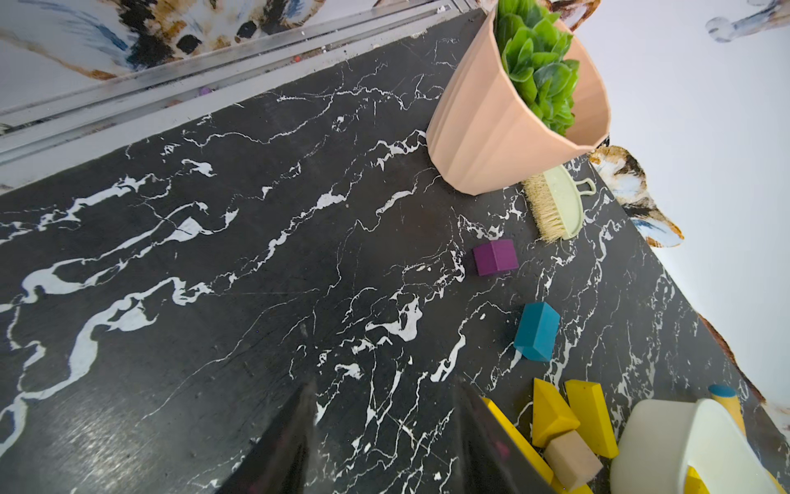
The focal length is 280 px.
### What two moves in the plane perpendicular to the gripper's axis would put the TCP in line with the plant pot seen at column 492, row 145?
right: 89 mm, then up: 50 mm

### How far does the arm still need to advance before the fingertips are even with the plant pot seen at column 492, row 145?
approximately 178 mm

